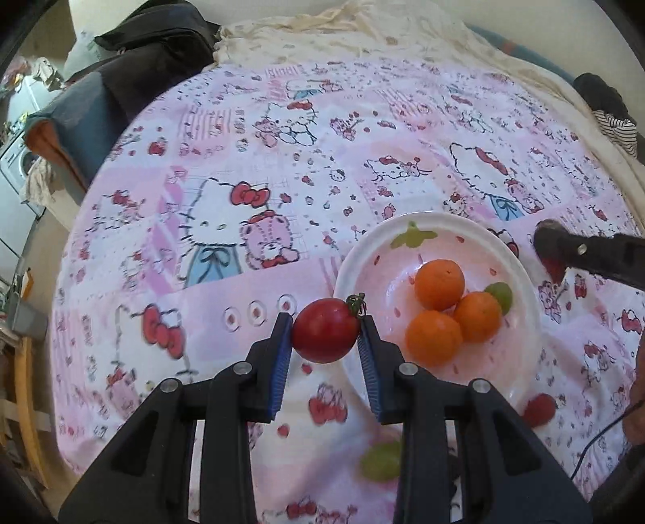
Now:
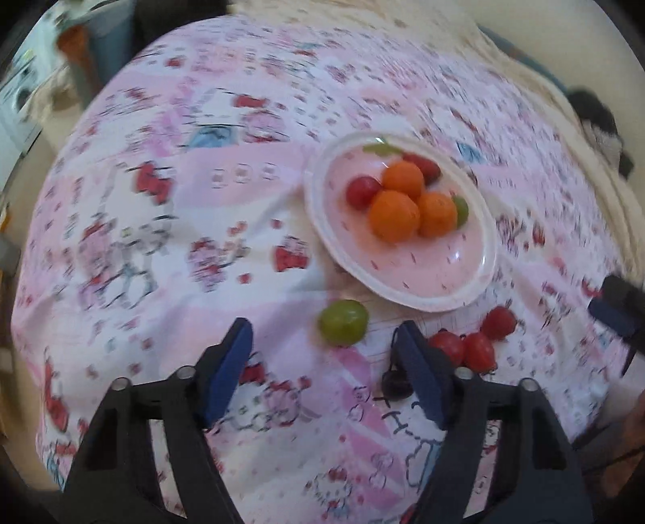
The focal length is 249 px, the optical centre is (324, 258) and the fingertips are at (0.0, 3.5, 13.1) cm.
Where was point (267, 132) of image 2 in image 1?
[275, 250]
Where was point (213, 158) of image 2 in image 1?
[219, 295]
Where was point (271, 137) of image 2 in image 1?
[279, 257]
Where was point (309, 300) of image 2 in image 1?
[351, 446]
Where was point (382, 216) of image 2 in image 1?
[420, 345]
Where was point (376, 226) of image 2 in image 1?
[415, 357]
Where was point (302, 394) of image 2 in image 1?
[350, 518]
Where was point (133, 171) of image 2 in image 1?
[137, 318]
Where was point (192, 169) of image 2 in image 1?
[199, 312]
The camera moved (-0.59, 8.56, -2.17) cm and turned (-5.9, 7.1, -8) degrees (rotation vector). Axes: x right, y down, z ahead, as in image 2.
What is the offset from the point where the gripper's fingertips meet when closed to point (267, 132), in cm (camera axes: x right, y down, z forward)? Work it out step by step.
Same point in image 1: (275, 250)
Lens distortion: too large to triangulate
Depth by eye ≈ 21.2 cm
Right of the camera ≈ -5.4 cm
Down from the camera ≈ -12.0 cm
From the fingertips = (right, down, depth) − fingertips = (-5.4, -12.0, 21.2) − (0.0, 3.5, 13.1) = (-5.4, -15.5, 8.1) cm
Would the fingertips close on that exact spot? no
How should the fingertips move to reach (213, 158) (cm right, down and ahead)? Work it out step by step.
Same point in image 1: (219, 295)
Lens distortion: too large to triangulate
Depth by eye ≈ 19.1 cm
Right of the camera ≈ -9.7 cm
Down from the camera ≈ -8.8 cm
From the fingertips = (right, down, depth) − fingertips = (-9.7, -8.8, 19.1) − (0.0, 3.5, 13.1) = (-9.7, -12.3, 6.0) cm
Would the fingertips close on that exact spot? no
